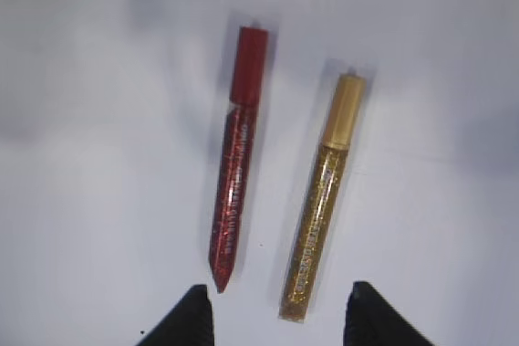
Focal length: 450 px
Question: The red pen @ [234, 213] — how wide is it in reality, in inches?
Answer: roughly 0.5 inches

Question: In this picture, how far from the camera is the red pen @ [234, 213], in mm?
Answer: Roughly 220 millimeters.

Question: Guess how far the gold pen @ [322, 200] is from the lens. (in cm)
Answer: It's roughly 21.1 centimeters from the lens.

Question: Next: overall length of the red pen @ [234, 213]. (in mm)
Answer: Maybe 126 millimeters.

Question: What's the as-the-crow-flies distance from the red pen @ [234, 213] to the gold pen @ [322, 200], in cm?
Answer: I'd say 4.4 centimeters.

